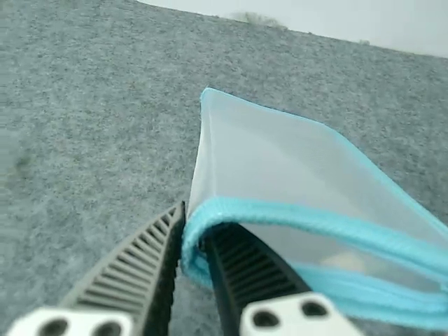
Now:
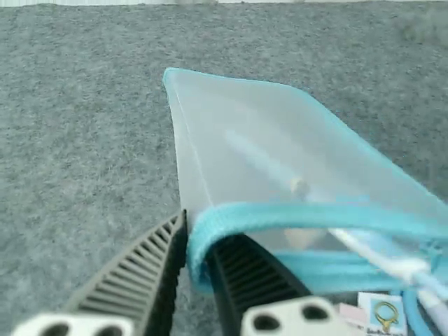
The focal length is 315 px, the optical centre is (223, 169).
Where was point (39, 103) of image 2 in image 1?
[111, 93]
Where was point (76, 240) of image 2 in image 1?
[127, 231]
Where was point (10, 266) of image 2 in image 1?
[65, 242]
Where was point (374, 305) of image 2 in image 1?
out of view
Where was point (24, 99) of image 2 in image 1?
[98, 86]
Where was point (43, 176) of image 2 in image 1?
[106, 163]
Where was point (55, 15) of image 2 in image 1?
[135, 11]
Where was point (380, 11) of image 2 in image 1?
[441, 68]
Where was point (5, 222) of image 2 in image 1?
[66, 199]
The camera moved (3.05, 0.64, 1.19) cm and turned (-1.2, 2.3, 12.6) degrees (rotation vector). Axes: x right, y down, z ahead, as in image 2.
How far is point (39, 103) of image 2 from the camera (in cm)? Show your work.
Same point in image 1: (111, 93)
Lens distortion: small
With the camera's turn undone = (111, 93) rotated by (1.2, -2.3, -12.6) degrees = (81, 113)
Disparity in x = 81 - 39 = 42 px
Pixels from centre = 81 - 223 = -142 px
Depth = (focal length * move right - pixels from centre * move ahead) / disparity = (315 * 3.05 - (-142) * 1.19) / 42 = (960.75 - (-168.98)) / 42 = 1129.73 / 42 = 26.9 cm
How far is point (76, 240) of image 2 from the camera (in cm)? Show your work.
Same point in image 1: (127, 231)
Lens distortion: small
With the camera's turn undone = (127, 231) rotated by (1.2, -2.3, -12.6) degrees = (129, 246)
Disparity in x = 129 - 76 = 53 px
Pixels from centre = 129 - 223 = -94 px
Depth = (focal length * move right - pixels from centre * move ahead) / disparity = (315 * 3.05 - (-94) * 1.19) / 53 = (960.75 - (-111.86)) / 53 = 1072.61 / 53 = 20.2 cm
